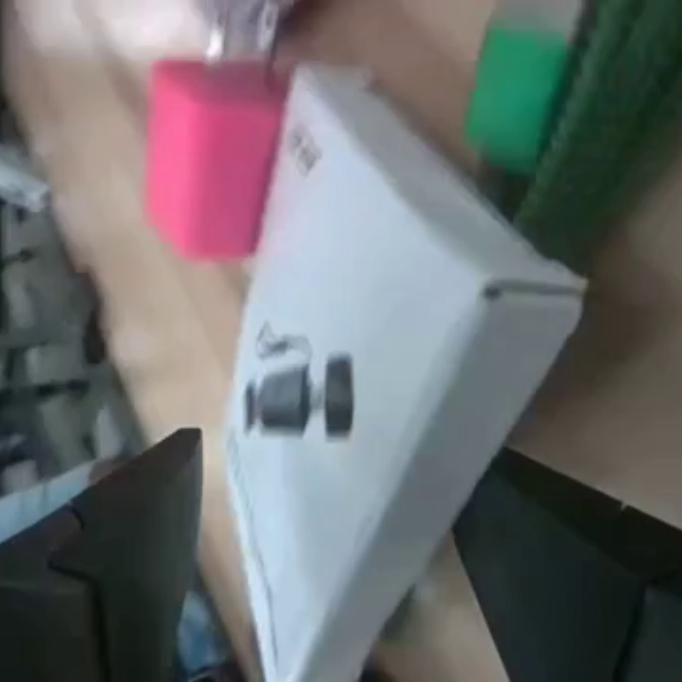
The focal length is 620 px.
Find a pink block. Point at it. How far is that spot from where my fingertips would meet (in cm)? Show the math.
Where the fingertips would meet: pixel (324, 450), depth ~ 10.9 cm
Pink block: pixel (218, 101), depth ~ 12.4 cm
Ahead = object depth - fingertip depth = 12.4 - 10.9 = 1.5 cm
Right of the fingertips ~ -2.0 cm
Down from the fingertips ~ -6.8 cm
Total distance = sqrt(ahead**2 + right**2 + down**2) = sqrt(1.5**2 + (-2.0)**2 + (-6.8)**2) = 7.2 cm
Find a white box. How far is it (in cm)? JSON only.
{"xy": [412, 311], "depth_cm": 7.8}
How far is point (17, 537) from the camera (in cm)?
6.6
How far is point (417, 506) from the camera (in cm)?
8.7
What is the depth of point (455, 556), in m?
0.131
